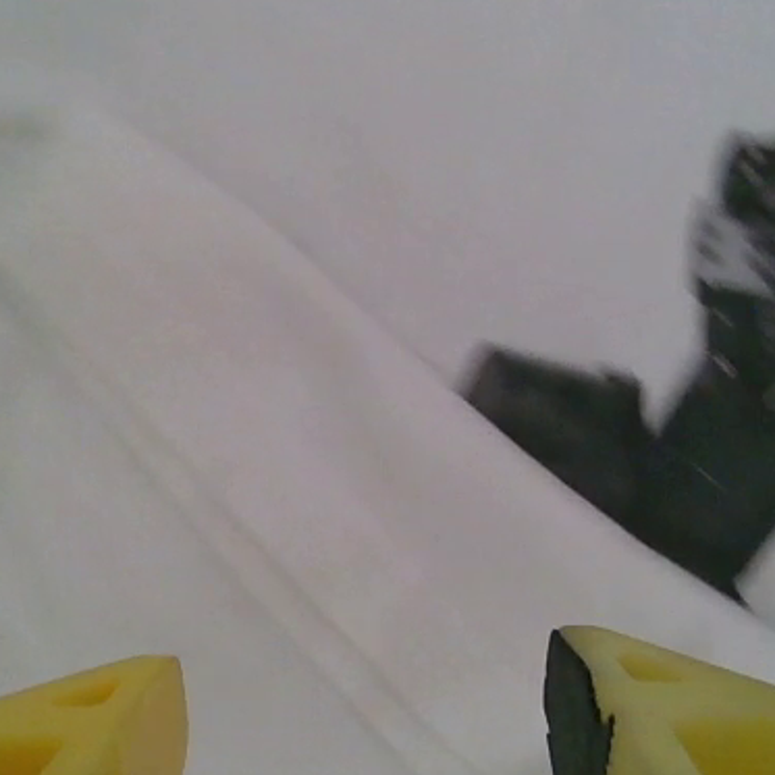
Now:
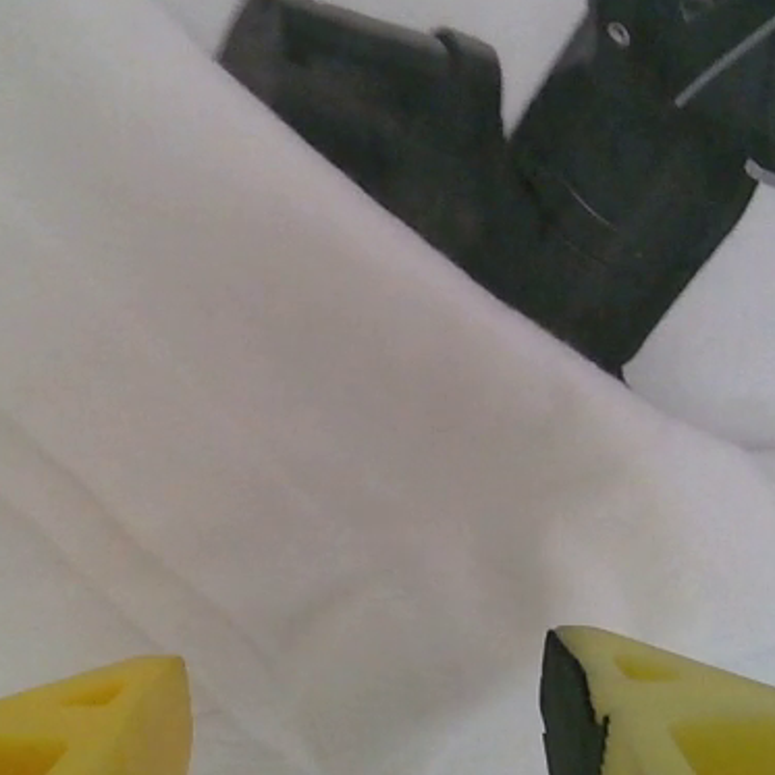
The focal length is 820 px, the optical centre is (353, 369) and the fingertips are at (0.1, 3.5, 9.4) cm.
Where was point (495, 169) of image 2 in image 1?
[641, 455]
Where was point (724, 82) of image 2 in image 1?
out of view
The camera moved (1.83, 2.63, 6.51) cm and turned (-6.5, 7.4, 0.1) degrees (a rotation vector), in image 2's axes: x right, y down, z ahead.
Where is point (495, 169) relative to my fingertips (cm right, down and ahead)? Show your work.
Same point in image 1: (641, 455)
Lens distortion: small
Corrected for the turn = (641, 455) rotated by (6.5, -7.4, -0.1) degrees = (525, 360)
Disparity in y = 360 - 169 = 191 px
Pixels from centre = 360 - 369 = -9 px
Depth = (focal length · move down - pixels from centre · move ahead) / disparity = (820 · 2.63 - (-9) · 6.51) / 191 = (2156.6 - (-58.59)) / 191 = 2215.19 / 191 = 11.6 cm
Right of the camera = (x - centre x) · depth / focal length = (495 - 353) · 11.6 / 820 = 2.0 cm
Down from the camera = (y - centre y) · depth / focal length = (169 - 369) · 11.6 / 820 = -2.8 cm
From the fingertips = (right, down, depth) - fingertips = (2.0, -2.8, 11.6) - (0.1, 3.5, 9.4) = (1.9, -6.3, 2.2) cm
Between the fingers? no
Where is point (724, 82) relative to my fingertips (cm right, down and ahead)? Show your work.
Same point in image 1: out of view, so can't triangulate
Depth by eye ≈ 11.9 cm
Right of the camera = (x - centre x) · depth / focal length = (724 - 353) · 11.9 / 820 = 5.4 cm
Down from the camera = (y - centre y) · depth / focal length = (82 - 369) · 11.9 / 820 = -4.2 cm
From the fingertips = (right, down, depth) - fingertips = (5.4, -4.2, 11.9) - (0.1, 3.5, 9.4) = (5.3, -7.7, 2.5) cm
Between the fingers? no
